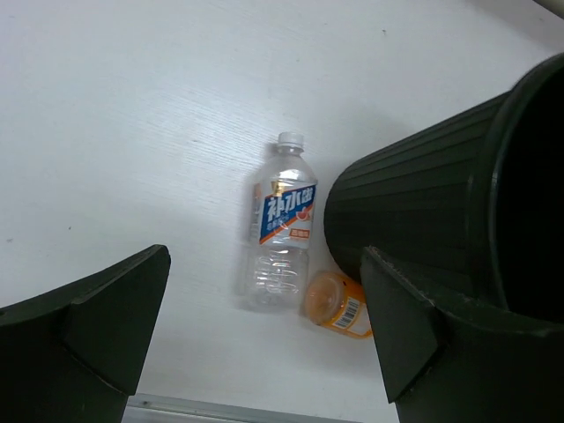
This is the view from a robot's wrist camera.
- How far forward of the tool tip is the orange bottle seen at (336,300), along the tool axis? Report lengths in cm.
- About 9.0cm, forward only.
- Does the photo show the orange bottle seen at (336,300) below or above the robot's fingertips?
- The orange bottle seen at (336,300) appears below the robot's fingertips in the photo.
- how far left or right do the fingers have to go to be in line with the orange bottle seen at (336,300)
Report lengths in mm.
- About 72mm to the right.
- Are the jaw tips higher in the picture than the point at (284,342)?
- Yes.
